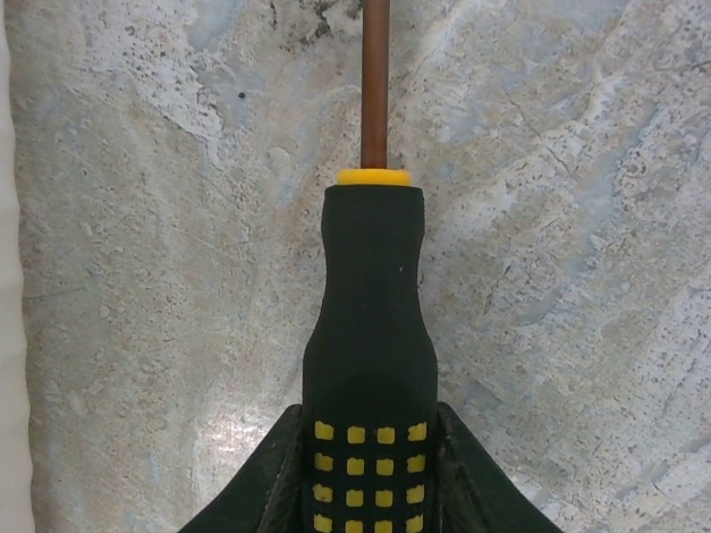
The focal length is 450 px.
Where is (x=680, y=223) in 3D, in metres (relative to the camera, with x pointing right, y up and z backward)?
(0.065, 0.008, -0.087)

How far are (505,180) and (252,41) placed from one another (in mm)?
59

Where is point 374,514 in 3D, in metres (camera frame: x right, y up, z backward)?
(0.003, -0.041, -0.073)

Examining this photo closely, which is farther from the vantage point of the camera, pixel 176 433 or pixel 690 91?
pixel 176 433

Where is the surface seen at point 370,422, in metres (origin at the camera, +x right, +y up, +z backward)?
(0.002, -0.025, -0.072)

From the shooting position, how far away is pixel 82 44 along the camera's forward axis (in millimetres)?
93

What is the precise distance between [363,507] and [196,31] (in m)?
0.096

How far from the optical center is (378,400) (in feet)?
0.238

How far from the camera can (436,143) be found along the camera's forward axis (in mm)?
89

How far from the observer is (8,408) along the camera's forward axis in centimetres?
9.7

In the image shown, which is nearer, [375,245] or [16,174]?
[375,245]

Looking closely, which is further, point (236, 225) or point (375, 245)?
point (236, 225)

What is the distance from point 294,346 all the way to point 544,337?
0.054 m

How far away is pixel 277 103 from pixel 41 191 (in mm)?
58

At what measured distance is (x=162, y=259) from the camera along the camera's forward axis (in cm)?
9.9

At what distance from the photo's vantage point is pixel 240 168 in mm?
94

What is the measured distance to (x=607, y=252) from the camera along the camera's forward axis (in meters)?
0.089

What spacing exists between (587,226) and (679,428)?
0.158 ft

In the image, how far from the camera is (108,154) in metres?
0.097

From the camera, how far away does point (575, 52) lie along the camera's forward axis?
84 mm

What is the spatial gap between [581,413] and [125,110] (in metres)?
0.118
